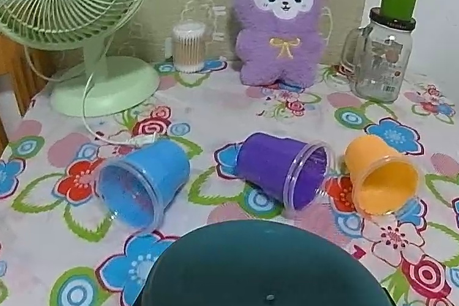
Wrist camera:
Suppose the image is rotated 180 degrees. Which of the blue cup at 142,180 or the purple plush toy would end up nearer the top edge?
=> the blue cup
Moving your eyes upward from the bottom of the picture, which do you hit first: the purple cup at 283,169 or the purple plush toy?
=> the purple cup
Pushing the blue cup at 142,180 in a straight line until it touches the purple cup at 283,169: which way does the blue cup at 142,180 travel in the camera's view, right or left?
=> right
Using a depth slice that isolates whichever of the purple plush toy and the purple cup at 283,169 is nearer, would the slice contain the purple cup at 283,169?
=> yes
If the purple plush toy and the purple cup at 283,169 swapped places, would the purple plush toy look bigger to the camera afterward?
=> yes
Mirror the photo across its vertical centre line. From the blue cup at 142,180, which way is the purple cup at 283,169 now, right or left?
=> left
